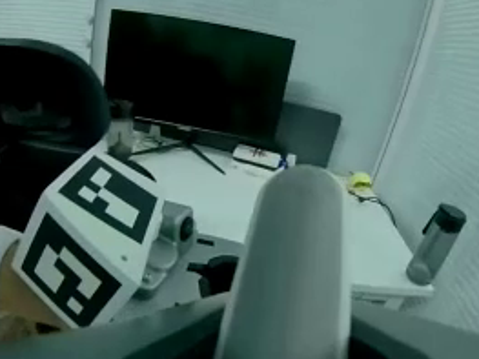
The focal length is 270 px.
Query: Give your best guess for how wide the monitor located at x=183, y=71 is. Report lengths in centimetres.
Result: 32.8 cm
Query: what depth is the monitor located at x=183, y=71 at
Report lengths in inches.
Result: 31.8 in
